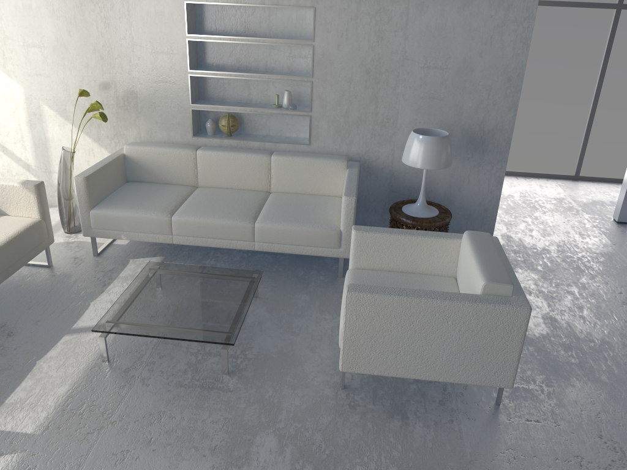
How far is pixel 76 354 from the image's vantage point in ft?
9.33

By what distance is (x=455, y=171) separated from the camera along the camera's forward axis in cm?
416

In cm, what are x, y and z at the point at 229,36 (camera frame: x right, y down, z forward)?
(-60, -143, 392)

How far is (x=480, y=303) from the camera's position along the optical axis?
2.33 metres

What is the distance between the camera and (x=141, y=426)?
2402 millimetres

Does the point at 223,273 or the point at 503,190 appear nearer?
the point at 223,273

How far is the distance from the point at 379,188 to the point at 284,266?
1035mm

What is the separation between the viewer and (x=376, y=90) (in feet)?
13.0

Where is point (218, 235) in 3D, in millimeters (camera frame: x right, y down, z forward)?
(-636, 6, 3648)

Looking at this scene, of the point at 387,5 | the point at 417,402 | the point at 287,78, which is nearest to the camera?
the point at 417,402

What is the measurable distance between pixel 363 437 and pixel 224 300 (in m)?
1.09

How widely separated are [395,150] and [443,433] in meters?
2.29

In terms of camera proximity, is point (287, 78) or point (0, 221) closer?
point (0, 221)

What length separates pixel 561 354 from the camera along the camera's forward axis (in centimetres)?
301

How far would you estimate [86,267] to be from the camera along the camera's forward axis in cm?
371

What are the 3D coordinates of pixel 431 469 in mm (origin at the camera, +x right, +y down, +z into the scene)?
(489, 971, 2251)

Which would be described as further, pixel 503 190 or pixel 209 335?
pixel 503 190

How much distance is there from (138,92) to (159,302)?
76.5 inches

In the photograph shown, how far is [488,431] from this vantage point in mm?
2460

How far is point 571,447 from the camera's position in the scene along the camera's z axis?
94.1 inches

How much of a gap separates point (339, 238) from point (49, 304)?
6.00ft

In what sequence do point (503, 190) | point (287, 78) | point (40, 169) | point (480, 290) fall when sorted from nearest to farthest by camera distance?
1. point (480, 290)
2. point (287, 78)
3. point (40, 169)
4. point (503, 190)

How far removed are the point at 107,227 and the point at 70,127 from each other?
1.16 meters
